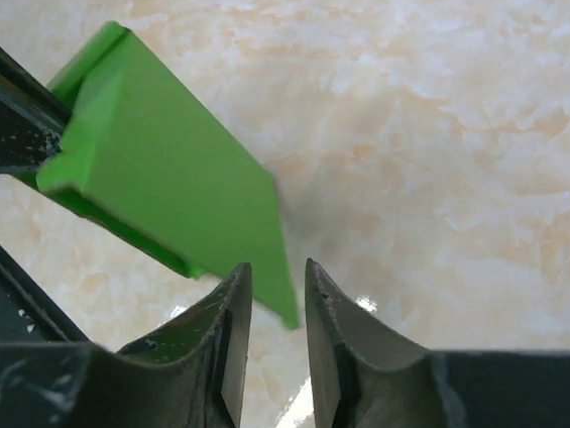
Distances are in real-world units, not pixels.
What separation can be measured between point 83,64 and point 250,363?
182mm

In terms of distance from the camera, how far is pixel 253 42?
31.6cm

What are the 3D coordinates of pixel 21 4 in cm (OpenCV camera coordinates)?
(-28.5, -22.7, 42.8)

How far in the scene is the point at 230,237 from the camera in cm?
19.2

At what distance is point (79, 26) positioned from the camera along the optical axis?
38.8 cm

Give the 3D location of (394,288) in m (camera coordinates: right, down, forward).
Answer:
(0.064, 0.043, 0.227)

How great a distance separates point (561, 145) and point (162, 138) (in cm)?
21.9

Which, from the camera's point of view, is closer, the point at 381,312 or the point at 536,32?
the point at 381,312

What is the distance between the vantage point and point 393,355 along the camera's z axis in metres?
0.068

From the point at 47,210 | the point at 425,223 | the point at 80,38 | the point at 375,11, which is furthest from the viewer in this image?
the point at 80,38

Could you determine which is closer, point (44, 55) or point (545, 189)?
point (545, 189)

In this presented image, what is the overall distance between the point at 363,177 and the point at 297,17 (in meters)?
0.149

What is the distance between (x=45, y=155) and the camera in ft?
0.474

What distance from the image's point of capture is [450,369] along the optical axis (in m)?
0.033

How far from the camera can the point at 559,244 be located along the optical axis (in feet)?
0.688

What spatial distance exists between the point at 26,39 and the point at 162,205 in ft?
1.232

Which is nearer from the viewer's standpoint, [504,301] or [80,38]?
[504,301]

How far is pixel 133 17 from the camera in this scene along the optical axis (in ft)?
1.208

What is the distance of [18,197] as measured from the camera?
0.338 metres

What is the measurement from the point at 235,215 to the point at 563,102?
20.5 cm

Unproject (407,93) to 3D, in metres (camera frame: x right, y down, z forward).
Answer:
(0.082, -0.081, 0.263)

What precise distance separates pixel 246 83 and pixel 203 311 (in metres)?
0.244

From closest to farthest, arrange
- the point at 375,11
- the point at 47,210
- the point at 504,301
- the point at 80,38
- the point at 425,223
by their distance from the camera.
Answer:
1. the point at 504,301
2. the point at 425,223
3. the point at 375,11
4. the point at 47,210
5. the point at 80,38
